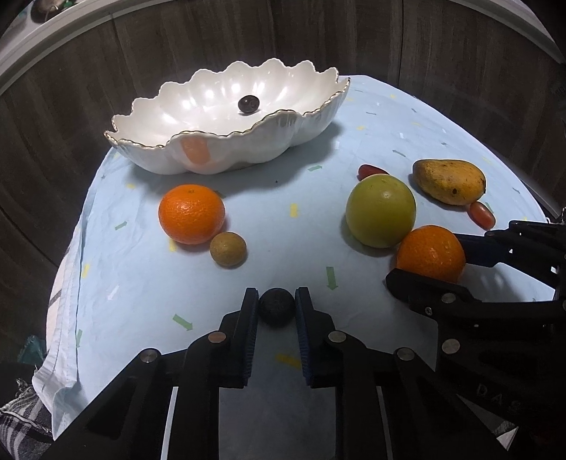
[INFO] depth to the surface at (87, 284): 0.135 meters
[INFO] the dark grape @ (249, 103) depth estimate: 0.267 meters
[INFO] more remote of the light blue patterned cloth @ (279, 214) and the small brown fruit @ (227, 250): the light blue patterned cloth
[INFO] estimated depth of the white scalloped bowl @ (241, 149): 0.157 meters
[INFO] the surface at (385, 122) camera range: 0.265 meters
